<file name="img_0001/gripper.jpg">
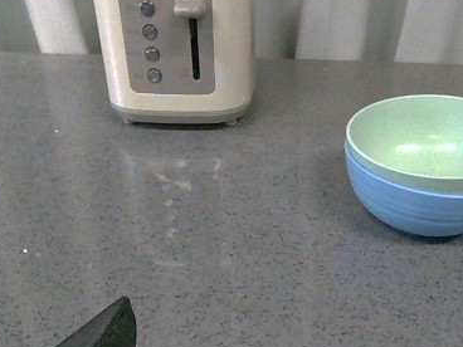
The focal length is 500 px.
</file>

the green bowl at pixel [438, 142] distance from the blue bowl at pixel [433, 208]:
11.8 centimetres
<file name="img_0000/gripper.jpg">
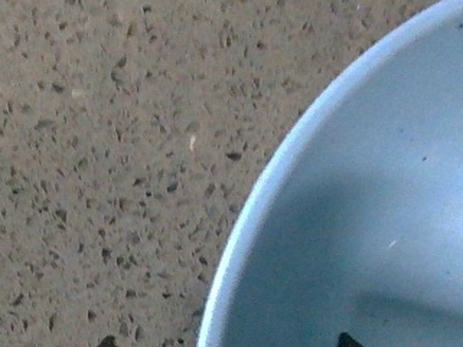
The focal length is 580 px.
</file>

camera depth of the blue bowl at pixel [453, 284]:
12.9 centimetres
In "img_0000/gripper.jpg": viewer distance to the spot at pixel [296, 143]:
7.6 centimetres
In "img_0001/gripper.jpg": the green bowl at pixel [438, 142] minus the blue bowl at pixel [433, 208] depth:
9.7 centimetres
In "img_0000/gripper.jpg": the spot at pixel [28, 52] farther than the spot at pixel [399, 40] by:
5.4 centimetres
